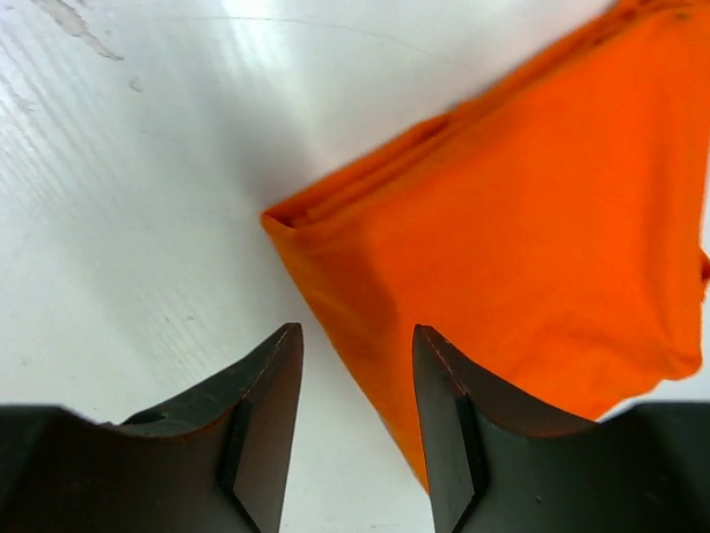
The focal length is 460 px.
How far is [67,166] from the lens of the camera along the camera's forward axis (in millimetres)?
143

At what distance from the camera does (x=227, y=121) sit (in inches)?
6.03

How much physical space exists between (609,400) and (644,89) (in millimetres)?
171

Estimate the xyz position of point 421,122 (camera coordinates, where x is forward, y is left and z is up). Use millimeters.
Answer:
(177, -26, 56)

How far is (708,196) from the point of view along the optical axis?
0.847ft

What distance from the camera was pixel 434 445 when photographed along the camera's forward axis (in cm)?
10.7

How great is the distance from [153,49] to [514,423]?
0.141 m

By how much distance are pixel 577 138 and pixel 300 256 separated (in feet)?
0.380

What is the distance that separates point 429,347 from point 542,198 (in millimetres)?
103

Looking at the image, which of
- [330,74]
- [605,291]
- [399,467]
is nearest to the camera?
[330,74]

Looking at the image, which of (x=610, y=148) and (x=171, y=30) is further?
(x=610, y=148)

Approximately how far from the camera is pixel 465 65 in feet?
0.566

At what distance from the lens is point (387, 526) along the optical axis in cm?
30.1

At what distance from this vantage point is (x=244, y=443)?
0.080 meters

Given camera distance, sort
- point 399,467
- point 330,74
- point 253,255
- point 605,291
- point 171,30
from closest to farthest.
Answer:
point 171,30, point 330,74, point 253,255, point 605,291, point 399,467

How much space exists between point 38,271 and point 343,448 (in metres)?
0.170

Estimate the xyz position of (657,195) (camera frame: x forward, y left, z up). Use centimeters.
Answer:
(19.7, -13.2, 3.1)

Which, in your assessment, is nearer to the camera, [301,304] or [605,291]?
[301,304]

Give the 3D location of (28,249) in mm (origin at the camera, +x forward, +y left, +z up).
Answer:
(150, 109, 6)

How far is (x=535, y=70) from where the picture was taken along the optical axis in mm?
176

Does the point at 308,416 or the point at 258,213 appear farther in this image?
the point at 308,416

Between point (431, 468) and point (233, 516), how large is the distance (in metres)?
0.056

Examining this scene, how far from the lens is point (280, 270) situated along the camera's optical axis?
0.186 meters
